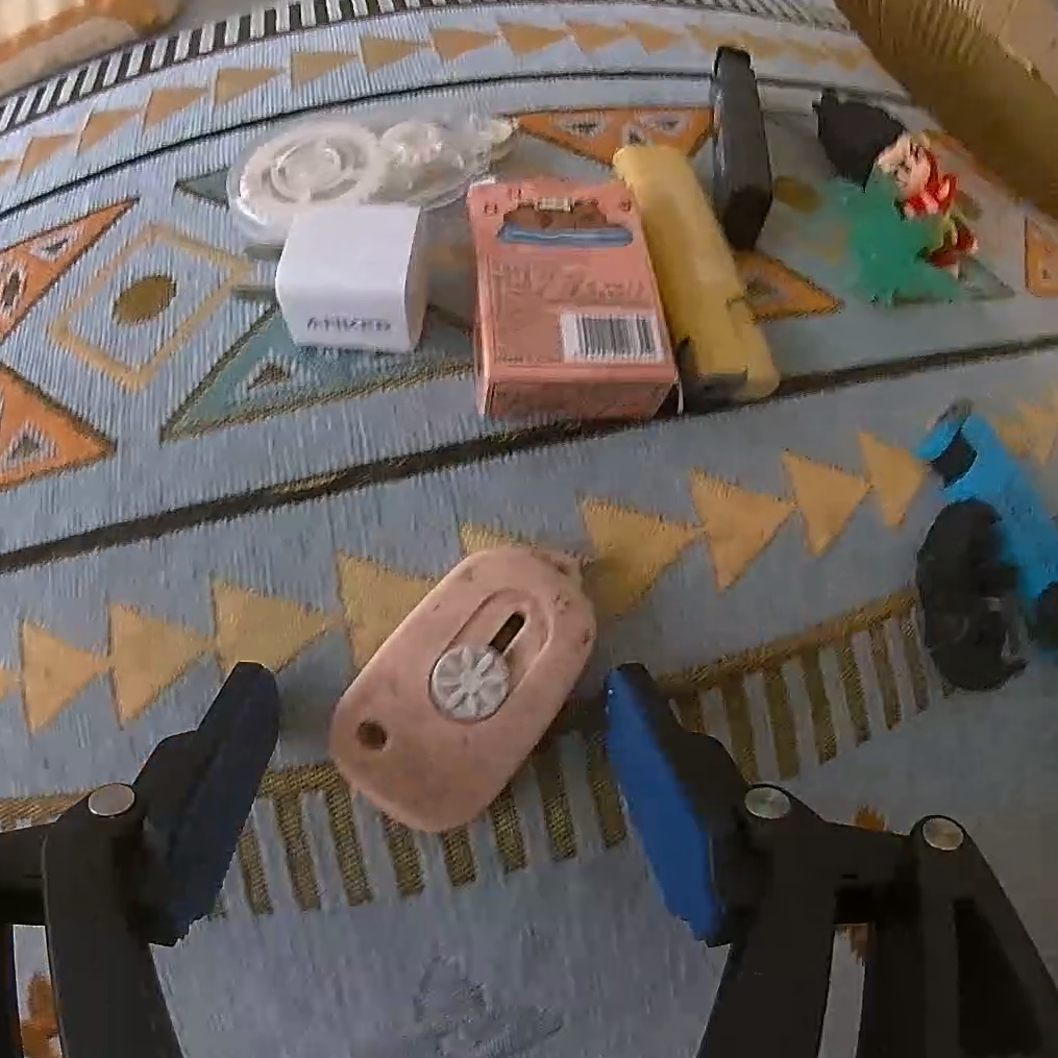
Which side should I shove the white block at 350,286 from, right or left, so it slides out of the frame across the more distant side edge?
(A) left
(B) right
A
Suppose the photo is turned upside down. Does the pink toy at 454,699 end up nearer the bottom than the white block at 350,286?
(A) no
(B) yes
A
